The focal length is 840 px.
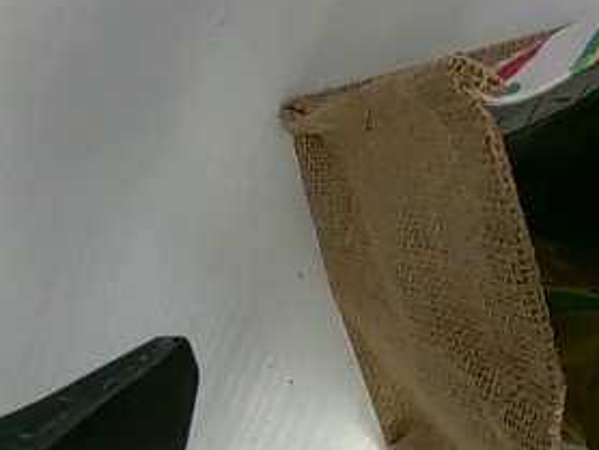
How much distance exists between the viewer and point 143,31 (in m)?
0.288

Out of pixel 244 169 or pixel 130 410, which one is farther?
pixel 244 169

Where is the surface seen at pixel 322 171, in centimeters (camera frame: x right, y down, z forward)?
(0.8, -1.8, 27.9)

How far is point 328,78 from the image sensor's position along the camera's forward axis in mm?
299

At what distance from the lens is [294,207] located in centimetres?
30.0

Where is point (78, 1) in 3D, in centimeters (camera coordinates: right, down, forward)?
(-7.0, -7.2, 28.5)

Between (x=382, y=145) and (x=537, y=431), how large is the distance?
3.15 inches

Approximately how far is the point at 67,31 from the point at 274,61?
6.7 centimetres

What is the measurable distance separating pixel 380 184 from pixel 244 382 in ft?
0.364

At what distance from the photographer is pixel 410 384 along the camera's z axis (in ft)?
0.819

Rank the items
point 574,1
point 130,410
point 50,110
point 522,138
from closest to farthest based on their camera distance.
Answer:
1. point 130,410
2. point 522,138
3. point 50,110
4. point 574,1

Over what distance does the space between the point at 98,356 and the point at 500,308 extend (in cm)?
16.8

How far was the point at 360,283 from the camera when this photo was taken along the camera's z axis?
0.266m

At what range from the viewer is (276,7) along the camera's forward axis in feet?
0.968

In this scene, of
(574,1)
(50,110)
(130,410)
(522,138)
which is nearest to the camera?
(130,410)

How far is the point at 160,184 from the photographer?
0.292 m

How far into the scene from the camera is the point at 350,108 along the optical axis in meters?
0.216

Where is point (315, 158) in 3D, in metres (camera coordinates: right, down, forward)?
(0.006, -0.022, 0.280)

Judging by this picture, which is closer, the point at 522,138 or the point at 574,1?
the point at 522,138

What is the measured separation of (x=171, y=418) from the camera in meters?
0.144

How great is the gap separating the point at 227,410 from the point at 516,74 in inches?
6.72

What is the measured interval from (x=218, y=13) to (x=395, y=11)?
0.204 feet

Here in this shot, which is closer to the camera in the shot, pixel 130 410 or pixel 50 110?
pixel 130 410
